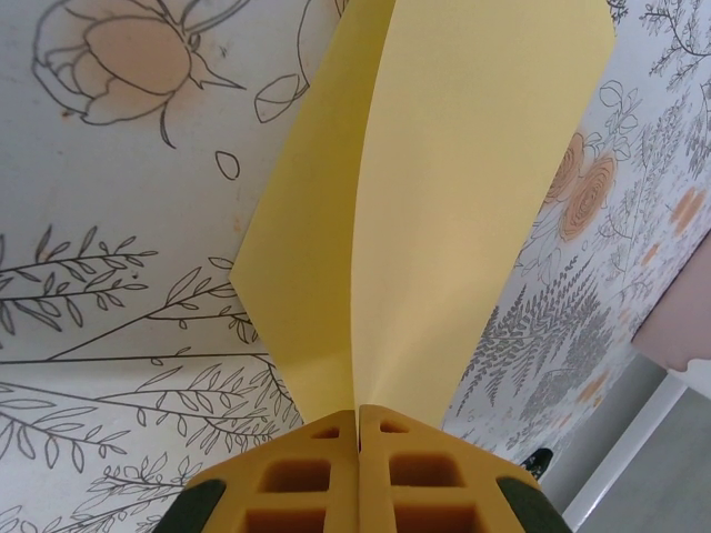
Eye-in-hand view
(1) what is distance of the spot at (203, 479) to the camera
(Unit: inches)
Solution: 2.5
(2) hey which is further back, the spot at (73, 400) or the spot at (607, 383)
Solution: spot at (607, 383)
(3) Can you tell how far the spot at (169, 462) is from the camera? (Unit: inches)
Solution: 4.1
